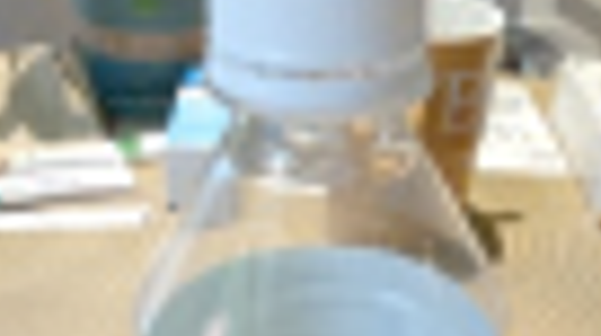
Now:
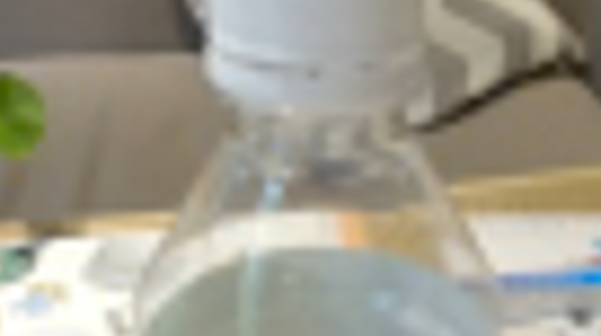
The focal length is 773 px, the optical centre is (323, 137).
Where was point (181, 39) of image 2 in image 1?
out of view
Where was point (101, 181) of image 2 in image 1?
hidden
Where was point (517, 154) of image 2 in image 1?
out of view
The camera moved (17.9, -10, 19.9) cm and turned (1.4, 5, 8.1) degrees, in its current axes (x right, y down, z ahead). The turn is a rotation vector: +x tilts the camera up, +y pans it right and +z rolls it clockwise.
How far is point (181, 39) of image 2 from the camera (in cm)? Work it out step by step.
In image 1: out of view, so can't triangulate
Depth by eye ≈ 131.6 cm
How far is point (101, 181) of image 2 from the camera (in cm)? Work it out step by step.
In image 1: hidden, so can't triangulate
Depth by eye ≈ 93.2 cm
